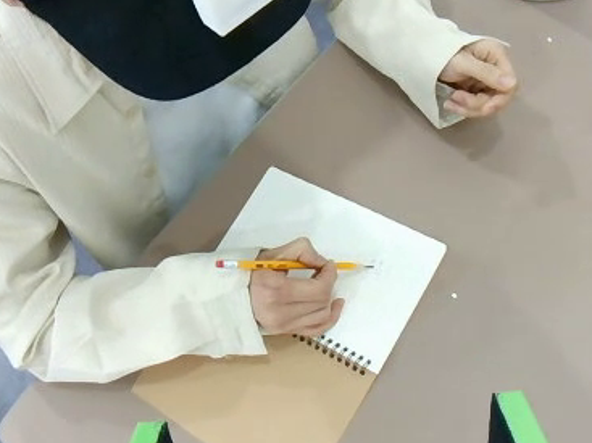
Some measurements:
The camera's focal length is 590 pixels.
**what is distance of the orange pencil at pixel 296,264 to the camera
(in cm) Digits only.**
50.4

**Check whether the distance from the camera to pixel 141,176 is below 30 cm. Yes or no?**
no

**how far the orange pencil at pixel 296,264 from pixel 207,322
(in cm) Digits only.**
9.5

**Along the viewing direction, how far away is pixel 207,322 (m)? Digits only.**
0.510

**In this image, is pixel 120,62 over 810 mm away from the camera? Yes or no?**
no

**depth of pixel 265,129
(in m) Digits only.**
0.646

